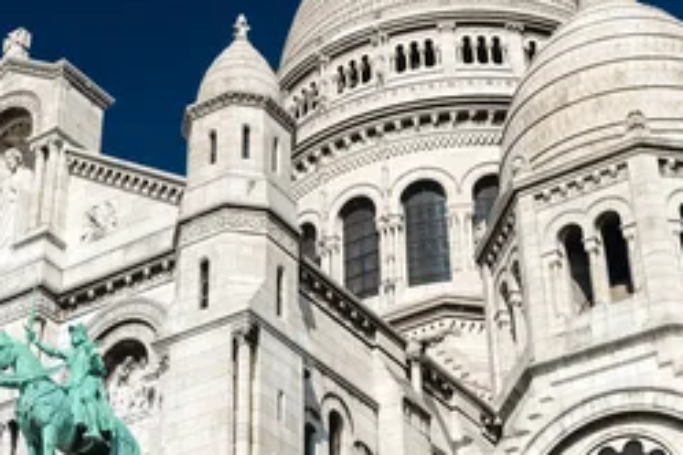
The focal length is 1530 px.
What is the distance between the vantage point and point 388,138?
53.3 meters

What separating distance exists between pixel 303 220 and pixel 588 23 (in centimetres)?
1358

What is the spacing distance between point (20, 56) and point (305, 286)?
10796 millimetres

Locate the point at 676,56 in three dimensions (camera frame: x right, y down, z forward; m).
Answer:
(9.17, -4.71, 42.39)

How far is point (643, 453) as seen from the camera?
35.4 m

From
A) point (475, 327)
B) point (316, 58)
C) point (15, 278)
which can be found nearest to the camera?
point (15, 278)

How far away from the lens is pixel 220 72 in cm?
3292

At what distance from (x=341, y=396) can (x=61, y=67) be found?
11.1 metres

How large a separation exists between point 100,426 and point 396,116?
2994 cm

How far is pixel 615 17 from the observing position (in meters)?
43.6

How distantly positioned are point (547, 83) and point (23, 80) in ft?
48.7

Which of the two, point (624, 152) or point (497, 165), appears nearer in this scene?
point (624, 152)

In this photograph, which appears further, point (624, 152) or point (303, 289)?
point (624, 152)

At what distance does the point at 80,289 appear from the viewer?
107ft

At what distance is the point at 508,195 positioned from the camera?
41555mm

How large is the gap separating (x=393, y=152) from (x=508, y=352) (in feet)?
45.8

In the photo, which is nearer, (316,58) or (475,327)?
(475,327)

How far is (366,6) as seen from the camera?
58.6 metres

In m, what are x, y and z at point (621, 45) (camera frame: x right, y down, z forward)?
(7.71, -5.03, 42.56)

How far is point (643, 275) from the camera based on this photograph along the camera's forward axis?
37471mm

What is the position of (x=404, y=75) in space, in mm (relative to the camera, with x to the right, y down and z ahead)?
(2273, -5509, 55531)

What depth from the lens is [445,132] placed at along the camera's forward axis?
5290cm

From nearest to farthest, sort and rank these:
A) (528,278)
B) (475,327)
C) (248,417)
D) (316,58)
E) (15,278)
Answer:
(248,417)
(15,278)
(528,278)
(475,327)
(316,58)
